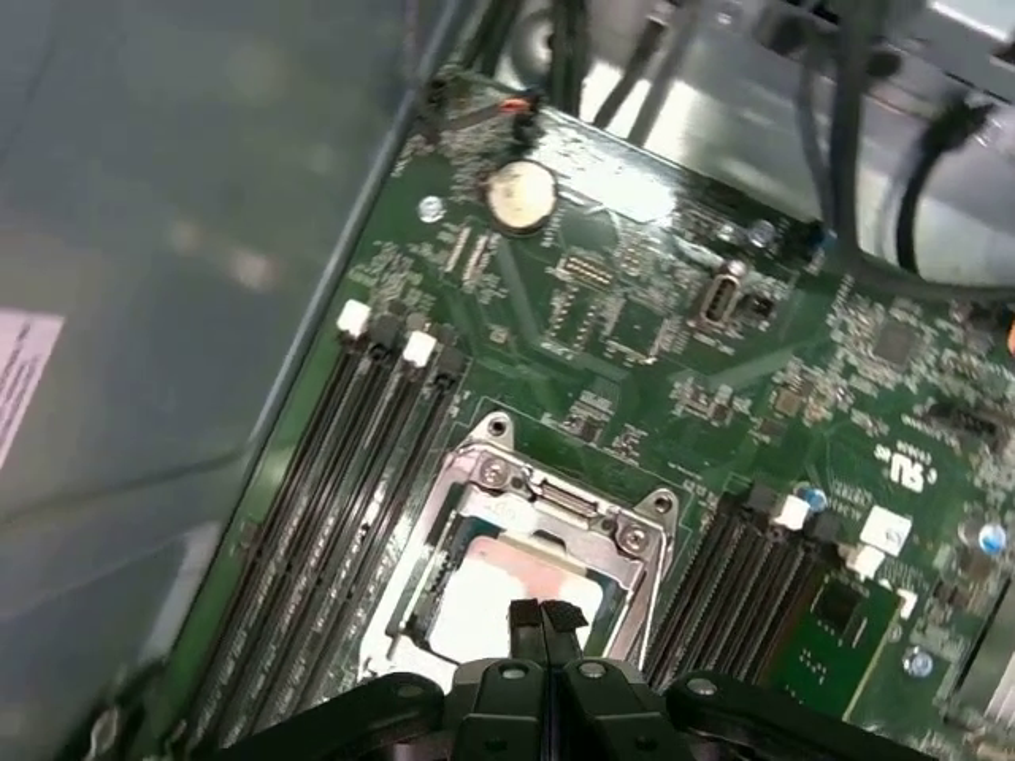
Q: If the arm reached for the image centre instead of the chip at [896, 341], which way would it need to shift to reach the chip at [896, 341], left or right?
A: right
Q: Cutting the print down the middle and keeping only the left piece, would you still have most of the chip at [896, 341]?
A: no
